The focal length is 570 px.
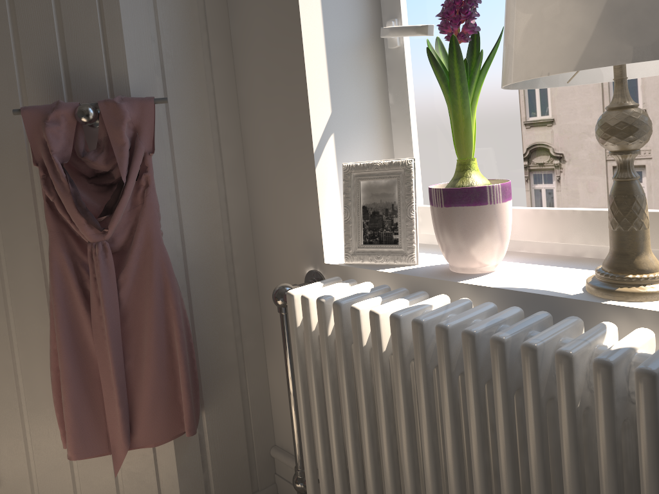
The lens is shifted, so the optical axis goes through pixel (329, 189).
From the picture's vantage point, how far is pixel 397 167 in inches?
47.8

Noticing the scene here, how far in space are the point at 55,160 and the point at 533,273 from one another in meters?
1.02

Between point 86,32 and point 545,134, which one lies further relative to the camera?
point 86,32

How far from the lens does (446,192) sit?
1.05 m

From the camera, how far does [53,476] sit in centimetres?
140

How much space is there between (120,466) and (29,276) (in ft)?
1.62

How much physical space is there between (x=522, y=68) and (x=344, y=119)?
59 centimetres

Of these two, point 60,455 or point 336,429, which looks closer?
point 336,429

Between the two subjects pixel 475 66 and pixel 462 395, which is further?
pixel 475 66

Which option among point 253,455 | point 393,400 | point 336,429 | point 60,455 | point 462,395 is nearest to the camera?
point 462,395

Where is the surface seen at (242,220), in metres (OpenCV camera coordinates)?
(-0.23, 0.08, 1.50)

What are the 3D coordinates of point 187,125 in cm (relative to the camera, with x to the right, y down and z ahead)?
(-35, -16, 140)

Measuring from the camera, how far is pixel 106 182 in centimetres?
131

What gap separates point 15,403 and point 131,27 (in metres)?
0.95

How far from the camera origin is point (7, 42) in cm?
131

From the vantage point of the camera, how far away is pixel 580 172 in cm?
109

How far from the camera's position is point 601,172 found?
105 centimetres

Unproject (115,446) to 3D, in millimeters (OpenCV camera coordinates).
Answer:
(-494, 592, 1311)

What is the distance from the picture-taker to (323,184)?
130 cm

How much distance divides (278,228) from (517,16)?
2.64 feet

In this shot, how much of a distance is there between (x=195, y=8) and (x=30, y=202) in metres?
0.61

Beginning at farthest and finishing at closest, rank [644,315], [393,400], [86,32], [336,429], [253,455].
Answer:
[253,455]
[86,32]
[336,429]
[393,400]
[644,315]

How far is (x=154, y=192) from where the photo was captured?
131cm
